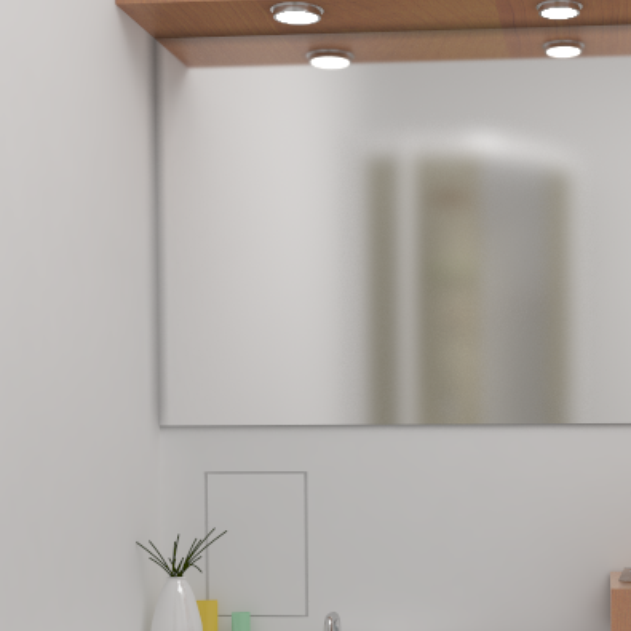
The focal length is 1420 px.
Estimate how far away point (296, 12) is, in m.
3.014
